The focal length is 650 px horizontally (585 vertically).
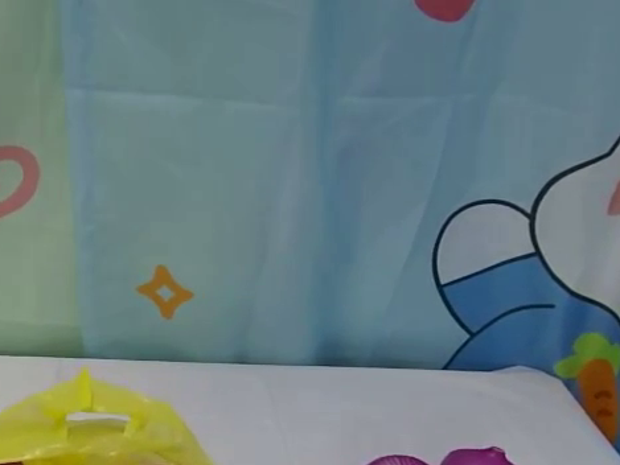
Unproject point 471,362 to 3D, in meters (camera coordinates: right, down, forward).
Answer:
(0.198, 0.184, 0.878)

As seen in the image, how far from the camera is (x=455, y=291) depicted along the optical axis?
2.683ft

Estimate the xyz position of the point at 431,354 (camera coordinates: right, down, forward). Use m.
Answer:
(0.149, 0.172, 0.870)

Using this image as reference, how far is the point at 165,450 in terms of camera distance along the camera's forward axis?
442mm

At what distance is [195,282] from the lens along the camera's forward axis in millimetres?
691

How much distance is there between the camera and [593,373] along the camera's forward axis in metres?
0.838

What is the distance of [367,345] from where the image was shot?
83.2 cm

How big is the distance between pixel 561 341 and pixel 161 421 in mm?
555

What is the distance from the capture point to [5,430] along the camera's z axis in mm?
430

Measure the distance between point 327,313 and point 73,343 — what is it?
0.299m

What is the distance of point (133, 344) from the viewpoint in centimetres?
73.4

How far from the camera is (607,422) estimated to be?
0.787 m

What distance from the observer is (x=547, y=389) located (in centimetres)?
82.3

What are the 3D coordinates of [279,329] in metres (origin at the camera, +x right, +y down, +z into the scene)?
(-0.035, 0.125, 0.764)
